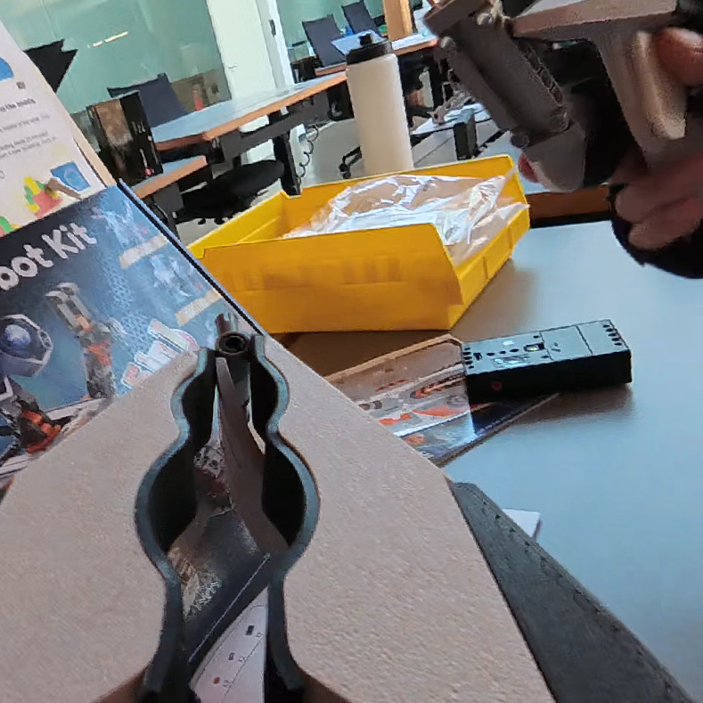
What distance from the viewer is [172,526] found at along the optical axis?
0.325ft

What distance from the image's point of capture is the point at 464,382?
524 mm

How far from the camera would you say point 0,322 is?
334mm

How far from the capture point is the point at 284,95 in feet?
10.325

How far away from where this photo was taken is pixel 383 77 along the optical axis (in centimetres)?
105.1

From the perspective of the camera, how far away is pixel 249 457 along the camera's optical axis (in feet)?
0.452

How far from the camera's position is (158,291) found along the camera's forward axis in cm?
41.3

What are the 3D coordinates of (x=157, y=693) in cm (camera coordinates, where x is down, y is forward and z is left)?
(3.4, 6.6, 1.9)

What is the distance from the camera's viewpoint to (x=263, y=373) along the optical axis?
4.84 inches

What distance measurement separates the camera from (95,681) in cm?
6.4

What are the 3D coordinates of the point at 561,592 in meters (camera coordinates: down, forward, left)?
(0.027, 0.082, -0.022)
